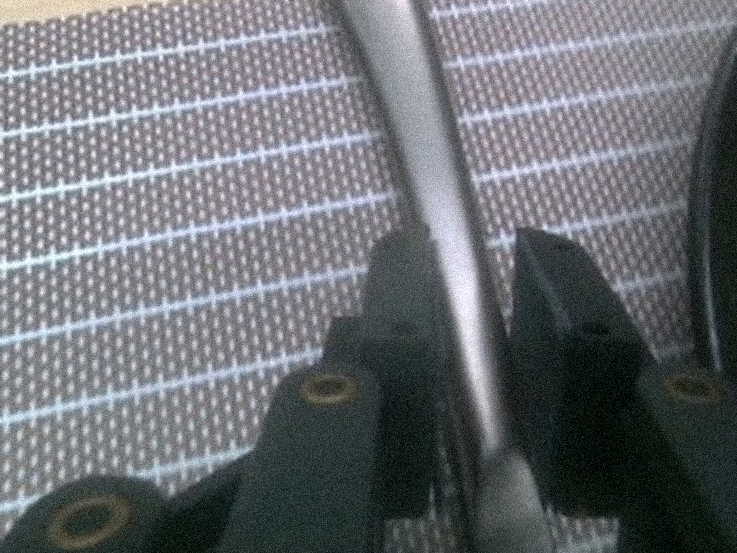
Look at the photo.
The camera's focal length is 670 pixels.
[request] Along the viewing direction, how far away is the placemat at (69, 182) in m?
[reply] 0.118
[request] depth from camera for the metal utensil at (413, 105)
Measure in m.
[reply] 0.114
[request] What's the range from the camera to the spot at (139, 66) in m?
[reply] 0.125
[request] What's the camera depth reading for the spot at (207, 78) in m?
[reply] 0.124
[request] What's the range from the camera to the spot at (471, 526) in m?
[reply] 0.087
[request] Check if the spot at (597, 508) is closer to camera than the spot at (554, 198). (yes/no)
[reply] Yes.
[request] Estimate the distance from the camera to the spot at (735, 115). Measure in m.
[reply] 0.099
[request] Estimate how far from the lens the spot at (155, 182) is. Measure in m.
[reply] 0.118
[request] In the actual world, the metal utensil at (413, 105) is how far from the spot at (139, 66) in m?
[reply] 0.052
